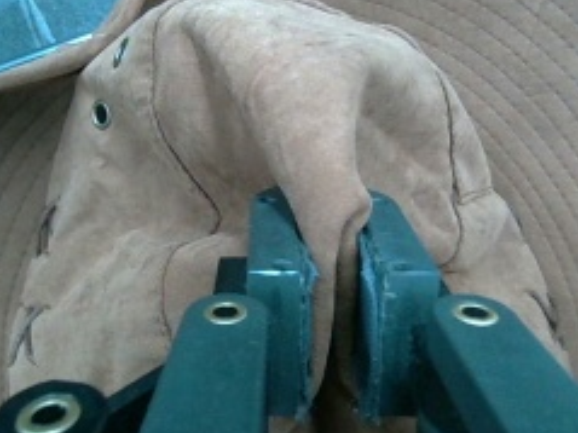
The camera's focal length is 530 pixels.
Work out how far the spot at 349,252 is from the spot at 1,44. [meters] 1.44
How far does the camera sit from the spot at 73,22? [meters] 1.30
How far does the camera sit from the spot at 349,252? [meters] 0.09
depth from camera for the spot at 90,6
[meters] 1.33
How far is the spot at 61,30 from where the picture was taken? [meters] 1.29
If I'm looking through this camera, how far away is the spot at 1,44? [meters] 1.26
